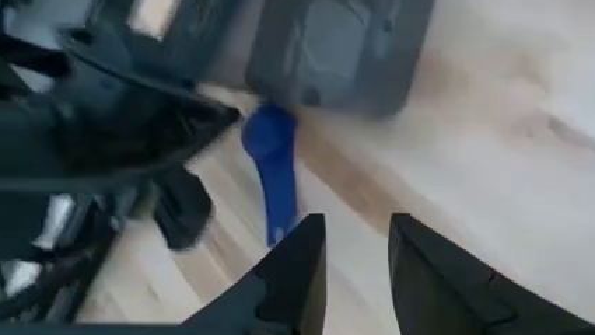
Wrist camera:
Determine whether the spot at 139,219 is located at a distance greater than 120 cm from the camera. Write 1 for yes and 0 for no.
0
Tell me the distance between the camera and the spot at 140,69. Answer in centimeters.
28.9 cm.
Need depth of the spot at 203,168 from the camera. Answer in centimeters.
46.1 cm.
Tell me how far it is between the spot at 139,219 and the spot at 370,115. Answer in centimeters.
30.5 cm.
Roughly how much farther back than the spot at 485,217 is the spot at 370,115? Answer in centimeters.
6.2 cm.
